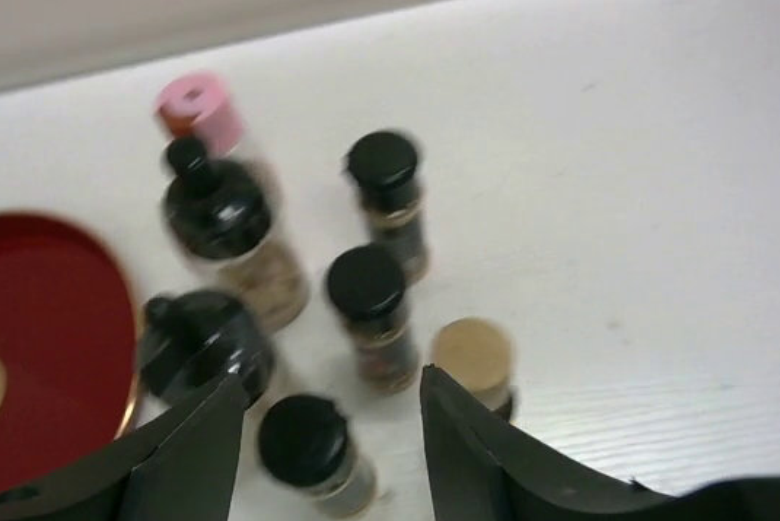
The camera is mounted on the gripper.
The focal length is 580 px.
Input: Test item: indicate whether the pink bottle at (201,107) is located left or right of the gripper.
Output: It's left for the pink bottle at (201,107).
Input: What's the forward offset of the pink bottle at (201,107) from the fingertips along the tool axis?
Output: Roughly 0.235 metres.
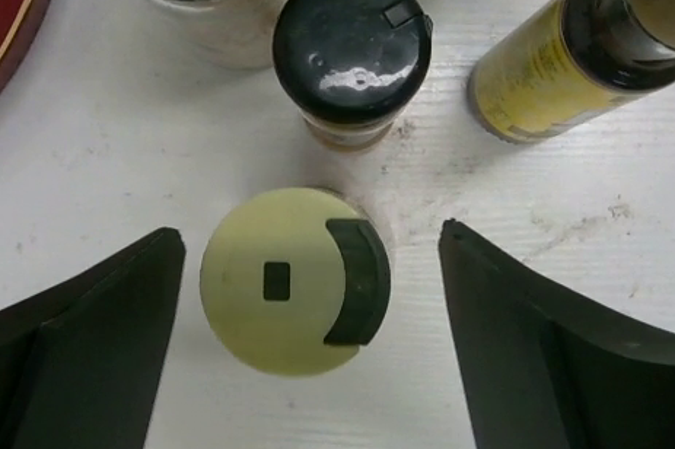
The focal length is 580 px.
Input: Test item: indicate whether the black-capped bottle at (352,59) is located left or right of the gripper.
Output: It's right for the black-capped bottle at (352,59).
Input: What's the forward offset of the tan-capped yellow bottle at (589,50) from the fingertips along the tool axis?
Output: Roughly 0.031 metres.
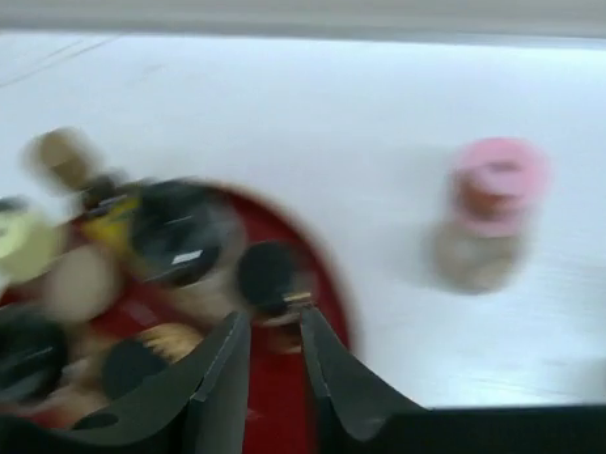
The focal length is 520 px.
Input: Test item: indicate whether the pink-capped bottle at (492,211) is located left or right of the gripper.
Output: It's right for the pink-capped bottle at (492,211).
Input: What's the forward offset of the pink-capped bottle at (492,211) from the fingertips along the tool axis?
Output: Roughly 0.111 metres.
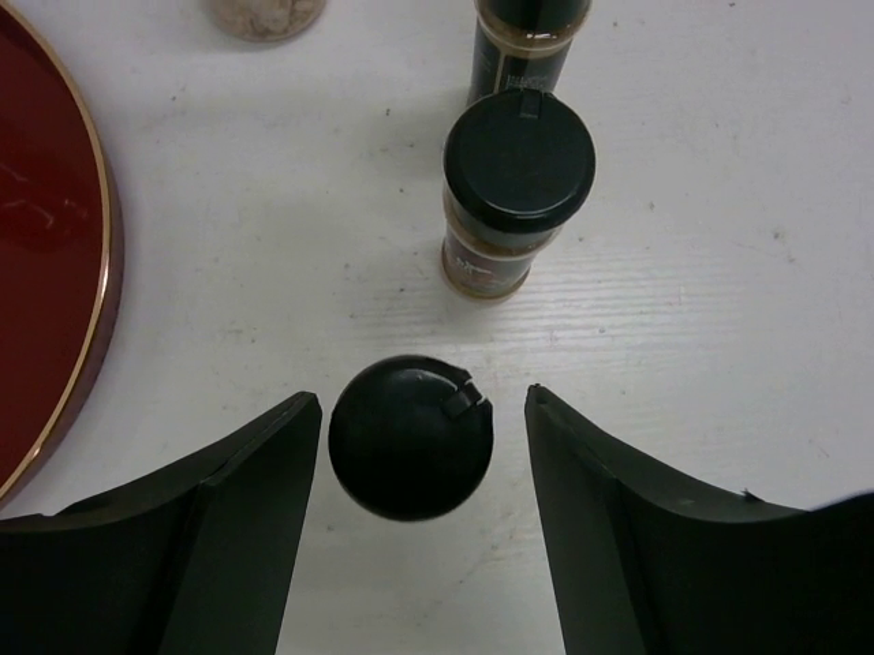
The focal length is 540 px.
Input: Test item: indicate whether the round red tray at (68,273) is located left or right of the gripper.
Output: It's left for the round red tray.
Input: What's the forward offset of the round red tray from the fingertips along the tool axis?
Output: Roughly 0.091 metres.
